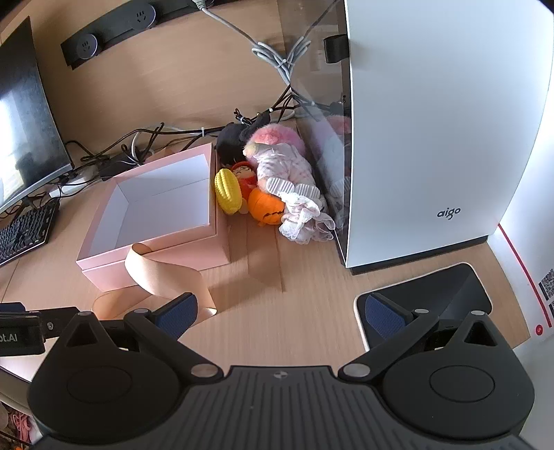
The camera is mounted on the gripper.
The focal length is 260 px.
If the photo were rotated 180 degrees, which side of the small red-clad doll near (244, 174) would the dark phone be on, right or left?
left
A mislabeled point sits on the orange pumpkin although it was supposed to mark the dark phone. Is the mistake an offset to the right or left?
left
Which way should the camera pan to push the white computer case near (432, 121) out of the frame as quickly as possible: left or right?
left
